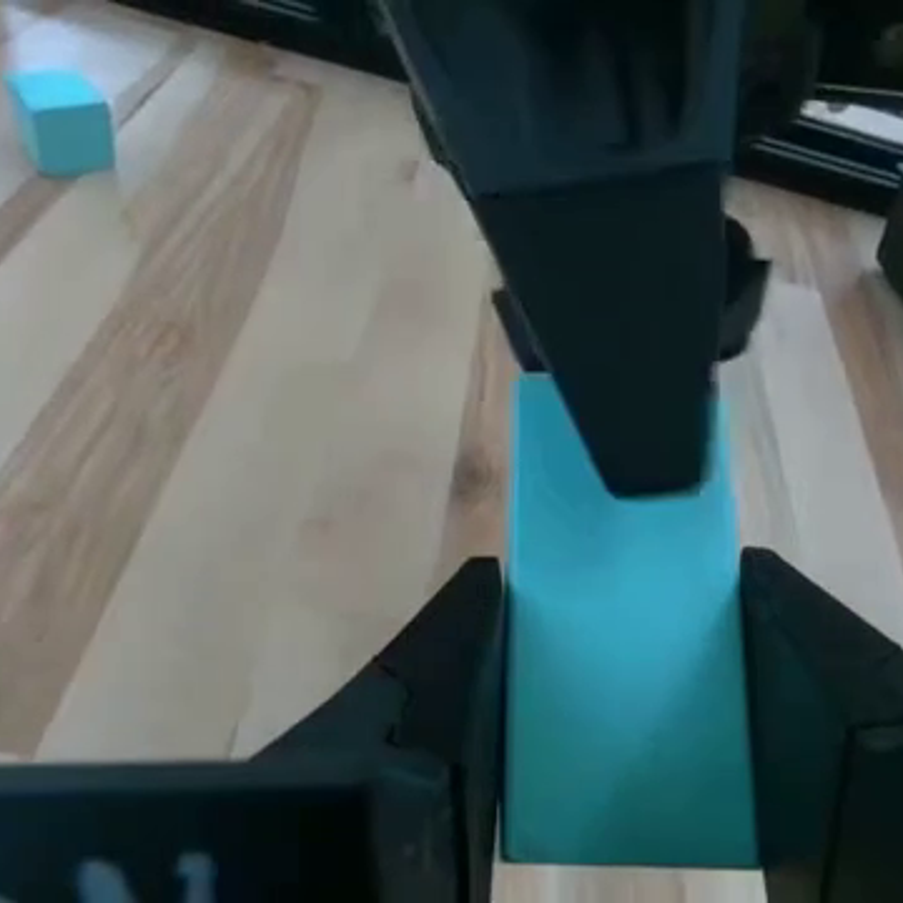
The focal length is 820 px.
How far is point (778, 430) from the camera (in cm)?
34.9
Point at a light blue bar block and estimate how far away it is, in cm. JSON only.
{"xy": [61, 109], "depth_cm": 32.8}
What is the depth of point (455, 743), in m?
0.063
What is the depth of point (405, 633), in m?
0.082
